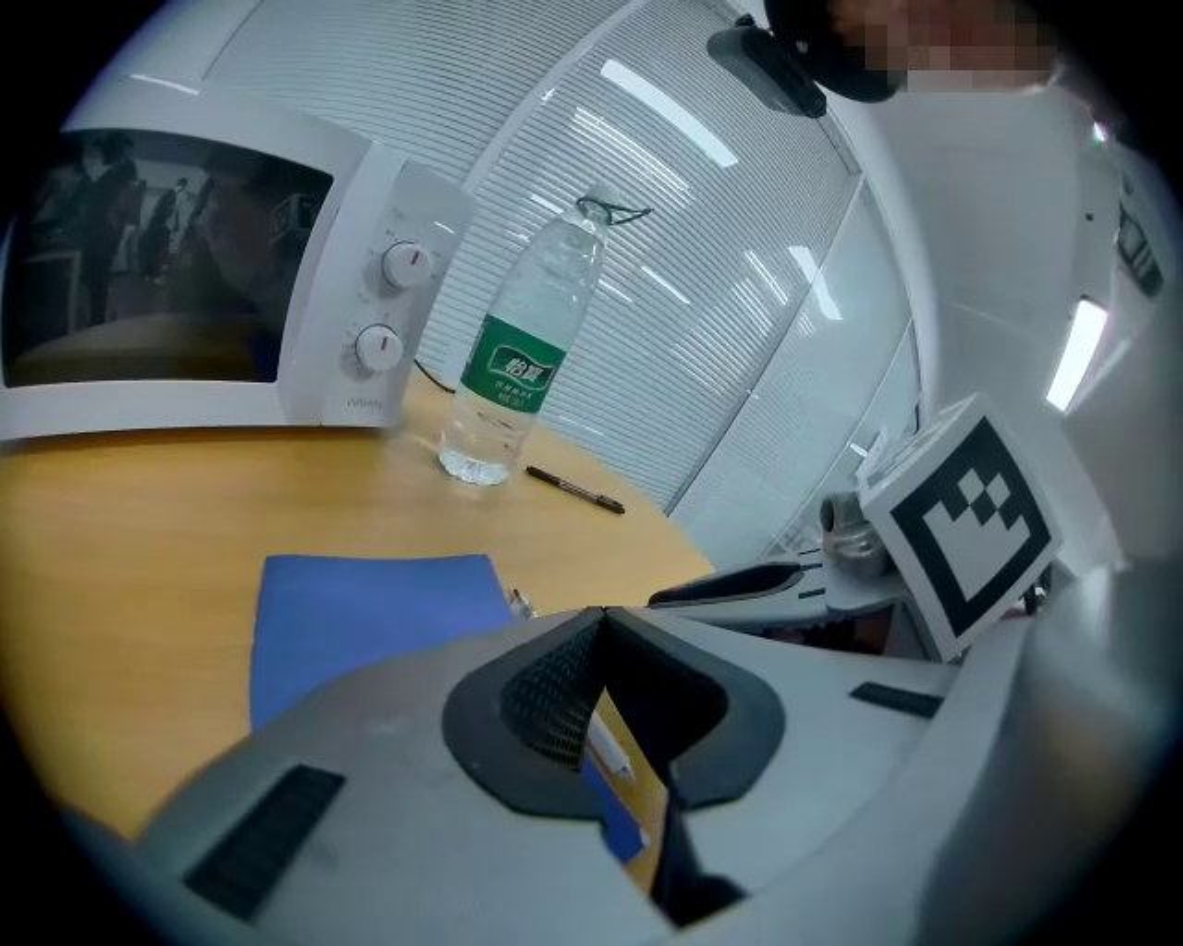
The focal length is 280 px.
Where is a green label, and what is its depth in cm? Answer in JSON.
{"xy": [511, 366], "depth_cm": 23.6}
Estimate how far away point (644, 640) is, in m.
0.077
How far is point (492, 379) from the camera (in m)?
0.238
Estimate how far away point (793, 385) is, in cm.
103.0
